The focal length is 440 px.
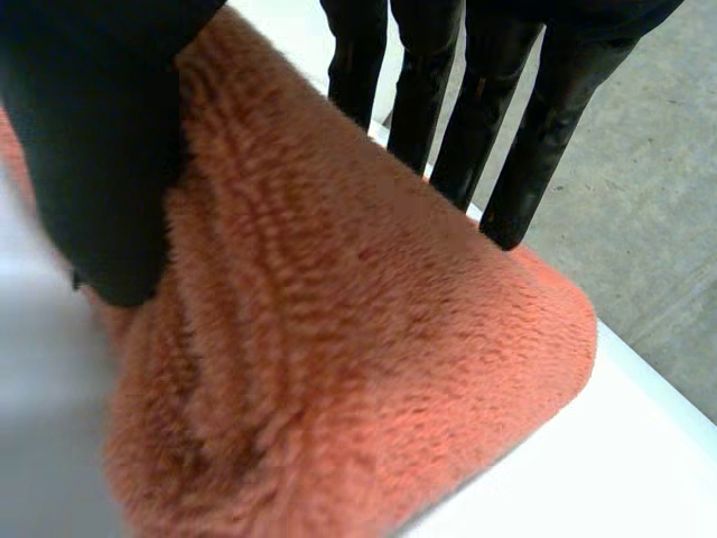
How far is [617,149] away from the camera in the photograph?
58.8 centimetres

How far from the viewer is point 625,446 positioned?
0.859ft

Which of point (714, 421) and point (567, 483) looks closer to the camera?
point (567, 483)

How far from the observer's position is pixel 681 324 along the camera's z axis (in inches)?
20.53

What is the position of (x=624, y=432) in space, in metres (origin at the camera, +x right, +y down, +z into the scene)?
(0.173, 0.107, 0.281)

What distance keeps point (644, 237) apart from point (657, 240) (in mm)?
14

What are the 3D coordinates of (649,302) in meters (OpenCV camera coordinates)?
(0.368, 0.046, 0.546)

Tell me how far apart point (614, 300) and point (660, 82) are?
288 millimetres

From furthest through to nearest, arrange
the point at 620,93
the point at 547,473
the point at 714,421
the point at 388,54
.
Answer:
the point at 388,54 > the point at 620,93 > the point at 714,421 > the point at 547,473

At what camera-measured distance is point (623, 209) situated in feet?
1.891

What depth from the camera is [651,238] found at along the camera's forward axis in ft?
1.810

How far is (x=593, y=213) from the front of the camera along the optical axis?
0.601 meters

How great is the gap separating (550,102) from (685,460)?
32.2cm

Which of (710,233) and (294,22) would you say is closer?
(710,233)

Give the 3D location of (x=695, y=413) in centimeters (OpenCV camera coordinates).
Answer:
(36.2, 15.7, 46.5)

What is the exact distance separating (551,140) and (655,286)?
536mm

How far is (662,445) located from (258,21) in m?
0.650

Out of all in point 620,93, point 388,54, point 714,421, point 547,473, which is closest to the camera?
point 547,473

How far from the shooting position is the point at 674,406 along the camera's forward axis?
0.424 metres

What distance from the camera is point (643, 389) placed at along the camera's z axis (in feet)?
1.324

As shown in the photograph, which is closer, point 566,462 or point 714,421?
point 566,462

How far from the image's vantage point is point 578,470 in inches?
8.12

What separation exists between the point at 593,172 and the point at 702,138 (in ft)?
0.402
